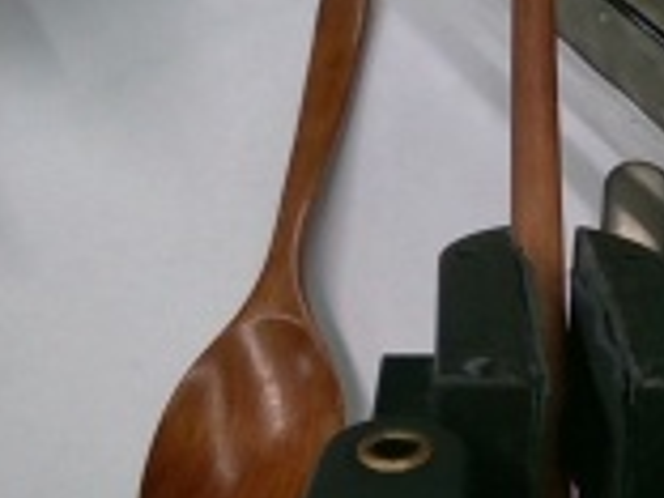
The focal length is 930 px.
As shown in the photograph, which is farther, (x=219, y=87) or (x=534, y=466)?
(x=219, y=87)

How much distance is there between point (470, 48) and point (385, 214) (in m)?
0.061

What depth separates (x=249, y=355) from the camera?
0.208 meters

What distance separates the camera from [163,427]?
206 mm

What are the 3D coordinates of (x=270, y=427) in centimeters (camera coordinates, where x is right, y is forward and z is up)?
(-1.2, 19.8, -3.7)

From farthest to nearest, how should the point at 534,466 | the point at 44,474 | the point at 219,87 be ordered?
the point at 219,87 → the point at 44,474 → the point at 534,466

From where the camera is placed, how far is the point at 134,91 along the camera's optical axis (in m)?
0.287

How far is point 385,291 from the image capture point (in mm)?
225

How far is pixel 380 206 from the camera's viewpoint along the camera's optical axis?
0.239m

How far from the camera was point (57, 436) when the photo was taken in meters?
0.226

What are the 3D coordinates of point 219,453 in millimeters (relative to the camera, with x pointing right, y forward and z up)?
(-23, 198, -42)

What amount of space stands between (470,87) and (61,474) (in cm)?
14.3

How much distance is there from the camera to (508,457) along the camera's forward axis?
73 mm

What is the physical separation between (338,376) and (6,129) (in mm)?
144

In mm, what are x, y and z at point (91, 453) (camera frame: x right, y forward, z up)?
(-54, 221, -47)

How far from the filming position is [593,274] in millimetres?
89

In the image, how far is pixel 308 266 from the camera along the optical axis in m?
0.235

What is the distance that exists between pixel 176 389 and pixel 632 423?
154 mm

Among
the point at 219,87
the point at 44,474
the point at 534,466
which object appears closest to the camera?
the point at 534,466

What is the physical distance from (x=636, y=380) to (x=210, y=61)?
23.4cm
